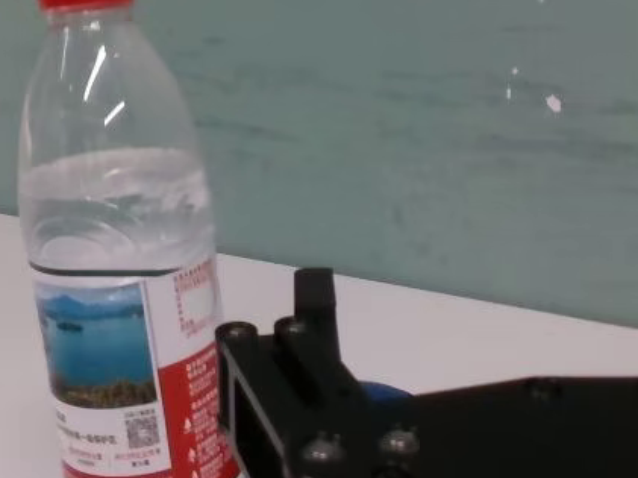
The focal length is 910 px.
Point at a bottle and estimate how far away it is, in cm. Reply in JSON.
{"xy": [114, 199], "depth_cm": 28.8}
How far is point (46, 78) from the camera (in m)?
0.297
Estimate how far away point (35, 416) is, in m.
0.467
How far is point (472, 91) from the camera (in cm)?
53.8
